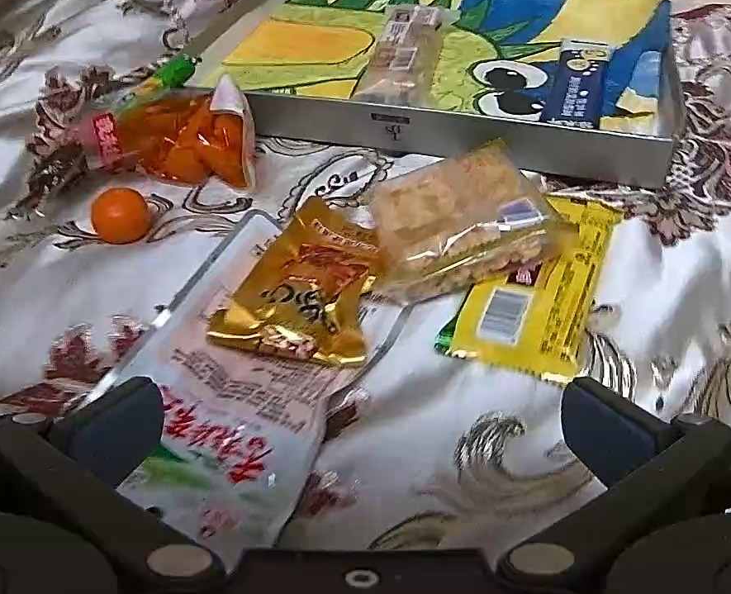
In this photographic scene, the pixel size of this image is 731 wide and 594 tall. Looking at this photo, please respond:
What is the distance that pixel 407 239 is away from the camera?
0.271 m

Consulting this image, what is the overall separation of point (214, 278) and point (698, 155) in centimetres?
29.2

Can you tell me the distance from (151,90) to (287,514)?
28.9 cm

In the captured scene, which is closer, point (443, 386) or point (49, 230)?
point (443, 386)

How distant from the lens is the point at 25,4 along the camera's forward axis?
486 millimetres

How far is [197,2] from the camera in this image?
512 mm

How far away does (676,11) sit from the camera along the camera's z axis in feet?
1.462

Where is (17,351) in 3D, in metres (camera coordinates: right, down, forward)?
(-0.161, 0.029, 0.256)

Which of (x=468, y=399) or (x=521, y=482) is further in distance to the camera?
(x=468, y=399)

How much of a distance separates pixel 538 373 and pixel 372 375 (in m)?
0.066

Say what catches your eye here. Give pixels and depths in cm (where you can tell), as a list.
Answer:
- grey tray (521, 156)
- orange-filled bag (191, 140): 36.0 cm
- clear wrapped bar (405, 53)
- yellow packet (529, 313): 24.6 cm
- gold pouch (302, 297): 26.4 cm
- blue packet (575, 82): 38.9 cm

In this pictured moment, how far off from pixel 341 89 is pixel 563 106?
160 millimetres

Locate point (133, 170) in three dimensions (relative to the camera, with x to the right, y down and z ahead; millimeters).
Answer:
(-154, -82, 384)

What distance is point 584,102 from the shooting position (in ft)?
1.218

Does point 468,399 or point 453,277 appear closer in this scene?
point 468,399

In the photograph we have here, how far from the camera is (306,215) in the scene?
11.99 inches

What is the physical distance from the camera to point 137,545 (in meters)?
0.060

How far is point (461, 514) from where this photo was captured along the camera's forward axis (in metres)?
0.211
